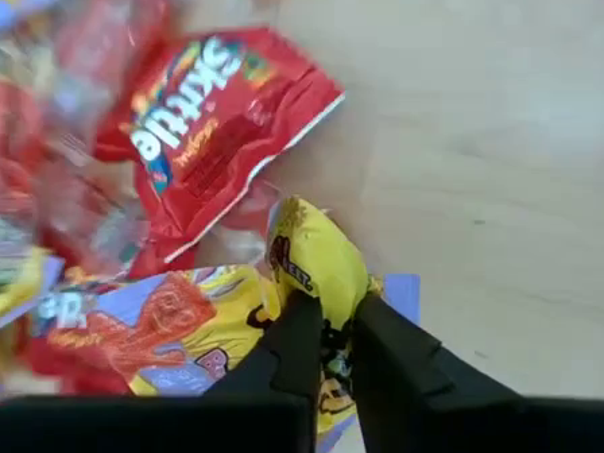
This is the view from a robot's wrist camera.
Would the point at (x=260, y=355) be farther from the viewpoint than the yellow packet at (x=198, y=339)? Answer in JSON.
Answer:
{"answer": false}
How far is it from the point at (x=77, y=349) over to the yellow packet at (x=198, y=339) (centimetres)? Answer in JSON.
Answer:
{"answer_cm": 5.1}
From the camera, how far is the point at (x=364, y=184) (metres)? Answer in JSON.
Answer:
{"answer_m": 0.163}
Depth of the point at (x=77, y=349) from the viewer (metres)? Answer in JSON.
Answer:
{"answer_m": 0.158}
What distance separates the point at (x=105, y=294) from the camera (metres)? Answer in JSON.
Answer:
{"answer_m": 0.152}
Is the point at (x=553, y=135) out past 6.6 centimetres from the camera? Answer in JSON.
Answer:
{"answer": true}
